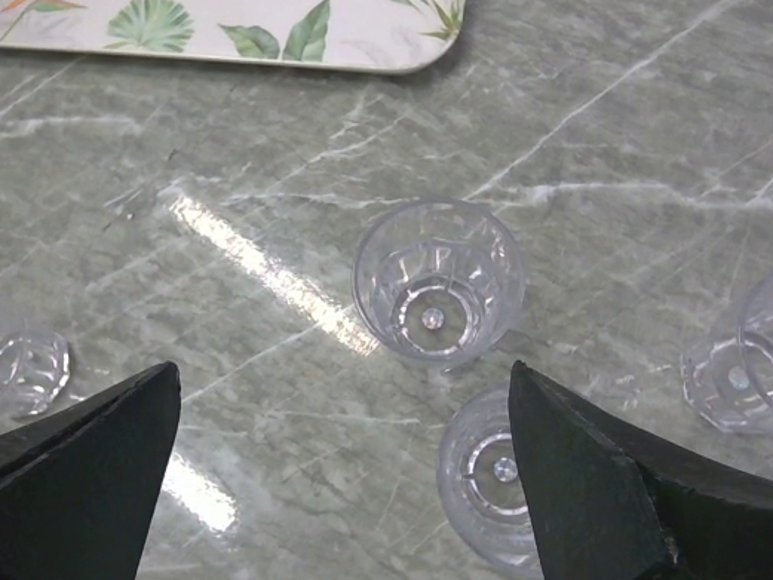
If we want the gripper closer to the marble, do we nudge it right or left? Right.
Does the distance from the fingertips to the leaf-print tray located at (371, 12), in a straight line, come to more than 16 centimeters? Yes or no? Yes.
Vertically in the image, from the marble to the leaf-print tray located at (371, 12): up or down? Up.
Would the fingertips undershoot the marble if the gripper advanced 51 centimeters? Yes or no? No.
